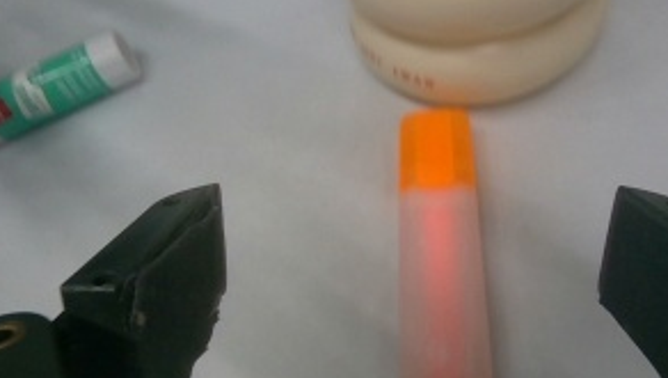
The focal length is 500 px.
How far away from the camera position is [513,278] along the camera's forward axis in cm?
15.5

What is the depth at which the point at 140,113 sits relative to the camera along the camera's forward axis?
0.794ft

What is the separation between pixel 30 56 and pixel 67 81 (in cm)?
7.7

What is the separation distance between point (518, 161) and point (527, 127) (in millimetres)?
16

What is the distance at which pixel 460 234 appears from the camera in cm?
15.1

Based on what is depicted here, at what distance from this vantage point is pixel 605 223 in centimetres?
15.7

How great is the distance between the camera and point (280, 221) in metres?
0.189

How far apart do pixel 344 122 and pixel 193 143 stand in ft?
0.224

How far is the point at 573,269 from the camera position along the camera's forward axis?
0.498 feet

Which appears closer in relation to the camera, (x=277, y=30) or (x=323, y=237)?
(x=323, y=237)

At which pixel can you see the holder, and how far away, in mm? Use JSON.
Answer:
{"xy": [479, 17], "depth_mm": 152}

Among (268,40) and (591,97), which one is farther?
(268,40)

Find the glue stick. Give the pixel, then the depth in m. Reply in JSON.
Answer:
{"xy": [40, 88], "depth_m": 0.237}

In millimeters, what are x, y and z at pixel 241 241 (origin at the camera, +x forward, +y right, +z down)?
(188, -34, 20)

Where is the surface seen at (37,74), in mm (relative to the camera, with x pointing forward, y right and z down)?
(237, -137, -53)

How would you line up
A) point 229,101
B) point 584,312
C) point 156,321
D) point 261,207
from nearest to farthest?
1. point 156,321
2. point 584,312
3. point 261,207
4. point 229,101

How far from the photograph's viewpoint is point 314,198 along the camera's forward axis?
191mm

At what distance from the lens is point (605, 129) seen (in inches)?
6.89

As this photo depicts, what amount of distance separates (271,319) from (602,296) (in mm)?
107

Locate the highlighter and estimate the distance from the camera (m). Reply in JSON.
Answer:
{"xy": [433, 150], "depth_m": 0.168}
